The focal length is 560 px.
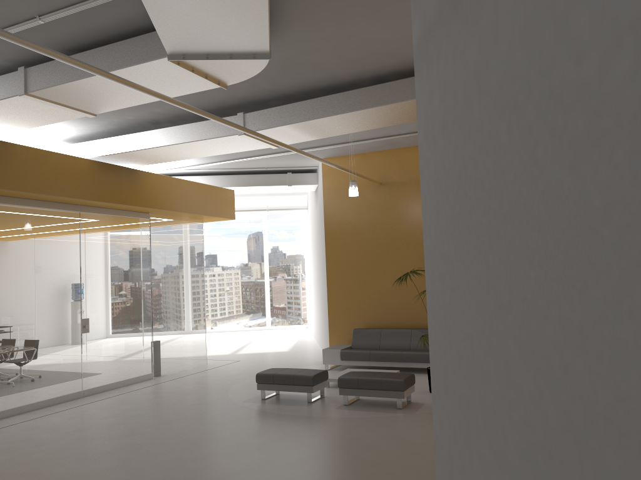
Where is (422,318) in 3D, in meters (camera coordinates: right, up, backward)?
(2.08, -1.60, -11.30)

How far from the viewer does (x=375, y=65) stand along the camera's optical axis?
698cm

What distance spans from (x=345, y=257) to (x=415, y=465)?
690cm

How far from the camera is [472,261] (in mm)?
3216

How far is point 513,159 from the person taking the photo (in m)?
2.62

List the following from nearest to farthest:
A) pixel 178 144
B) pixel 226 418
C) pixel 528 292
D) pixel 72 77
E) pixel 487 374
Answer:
pixel 528 292, pixel 487 374, pixel 72 77, pixel 226 418, pixel 178 144

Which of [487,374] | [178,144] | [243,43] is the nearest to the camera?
[487,374]

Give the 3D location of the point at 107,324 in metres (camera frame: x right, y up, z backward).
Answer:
(-3.84, -1.53, -9.99)

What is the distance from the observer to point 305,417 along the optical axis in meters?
7.44

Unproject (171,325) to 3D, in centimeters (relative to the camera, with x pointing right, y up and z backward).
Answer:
(-309, -178, -1153)

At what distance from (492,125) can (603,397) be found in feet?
4.79

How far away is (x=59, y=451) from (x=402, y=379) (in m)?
4.38

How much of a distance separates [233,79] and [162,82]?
0.79m

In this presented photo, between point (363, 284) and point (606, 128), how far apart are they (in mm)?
10078

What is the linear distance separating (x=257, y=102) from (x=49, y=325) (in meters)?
4.89

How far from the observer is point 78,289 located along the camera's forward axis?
31.1 ft

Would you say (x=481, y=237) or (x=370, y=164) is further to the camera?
(x=370, y=164)

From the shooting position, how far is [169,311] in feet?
37.8

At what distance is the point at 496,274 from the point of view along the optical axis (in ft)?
9.42

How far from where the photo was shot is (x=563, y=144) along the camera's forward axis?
217 centimetres

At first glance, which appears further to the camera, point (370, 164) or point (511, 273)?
point (370, 164)

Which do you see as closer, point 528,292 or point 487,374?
point 528,292

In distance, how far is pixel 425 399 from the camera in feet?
27.0
